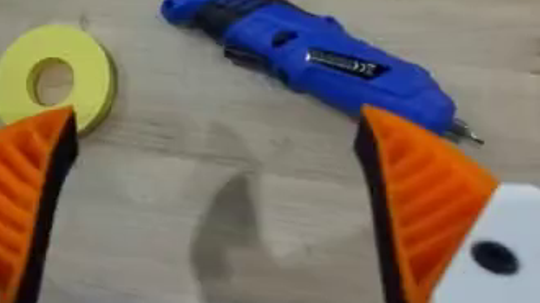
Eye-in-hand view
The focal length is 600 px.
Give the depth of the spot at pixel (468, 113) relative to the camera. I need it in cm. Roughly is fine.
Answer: approximately 42 cm
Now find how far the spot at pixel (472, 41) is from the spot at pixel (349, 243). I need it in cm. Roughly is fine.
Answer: approximately 16 cm
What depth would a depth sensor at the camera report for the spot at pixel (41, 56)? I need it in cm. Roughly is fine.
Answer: approximately 42 cm
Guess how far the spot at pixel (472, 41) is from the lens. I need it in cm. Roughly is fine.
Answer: approximately 42 cm
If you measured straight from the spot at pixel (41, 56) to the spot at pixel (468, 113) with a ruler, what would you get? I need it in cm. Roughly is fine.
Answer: approximately 30 cm
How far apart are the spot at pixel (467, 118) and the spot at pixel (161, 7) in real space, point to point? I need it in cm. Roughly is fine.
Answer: approximately 22 cm
